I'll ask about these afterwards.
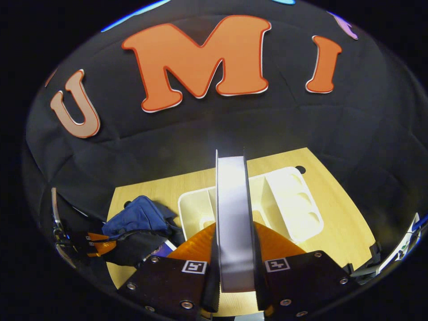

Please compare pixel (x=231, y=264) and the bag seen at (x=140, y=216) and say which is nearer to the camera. Pixel (x=231, y=264)
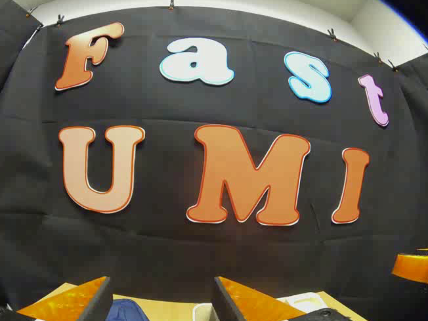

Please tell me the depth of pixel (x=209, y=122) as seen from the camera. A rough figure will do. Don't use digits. Sixty-three centimetres
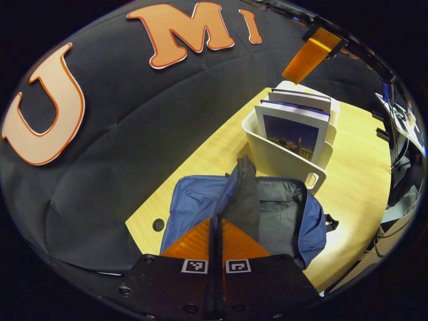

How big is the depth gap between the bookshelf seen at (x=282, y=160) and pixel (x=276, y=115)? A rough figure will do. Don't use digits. Five centimetres
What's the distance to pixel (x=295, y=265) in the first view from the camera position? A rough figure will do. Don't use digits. Five centimetres
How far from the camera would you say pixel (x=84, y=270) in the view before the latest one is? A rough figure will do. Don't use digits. Fifty-seven centimetres
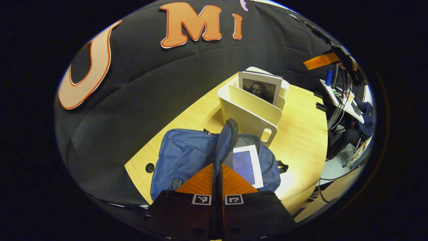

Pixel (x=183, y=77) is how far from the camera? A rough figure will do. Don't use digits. Forty-five centimetres
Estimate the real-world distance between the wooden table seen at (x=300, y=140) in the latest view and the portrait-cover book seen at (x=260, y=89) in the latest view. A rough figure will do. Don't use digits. Thirty-three centimetres
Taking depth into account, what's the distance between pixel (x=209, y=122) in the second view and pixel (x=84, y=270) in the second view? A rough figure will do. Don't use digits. Seventy-six centimetres
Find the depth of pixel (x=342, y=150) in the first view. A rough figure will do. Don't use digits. Fifty centimetres
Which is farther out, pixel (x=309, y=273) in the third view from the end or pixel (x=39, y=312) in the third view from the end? Pixel (x=309, y=273) in the third view from the end
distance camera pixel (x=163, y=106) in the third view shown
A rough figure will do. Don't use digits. Thirty-eight centimetres
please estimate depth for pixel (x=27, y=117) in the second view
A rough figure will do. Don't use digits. Fifty-two centimetres
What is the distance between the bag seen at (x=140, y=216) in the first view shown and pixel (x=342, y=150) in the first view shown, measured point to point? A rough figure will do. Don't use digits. Ninety centimetres
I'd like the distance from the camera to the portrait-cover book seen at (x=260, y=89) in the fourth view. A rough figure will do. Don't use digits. Thirty-six centimetres
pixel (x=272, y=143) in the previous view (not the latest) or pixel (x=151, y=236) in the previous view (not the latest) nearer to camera Pixel (x=272, y=143) in the previous view (not the latest)
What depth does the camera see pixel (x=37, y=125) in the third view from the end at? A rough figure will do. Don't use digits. Fifty-five centimetres
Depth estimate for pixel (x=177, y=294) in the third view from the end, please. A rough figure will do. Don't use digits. Sixty-two centimetres
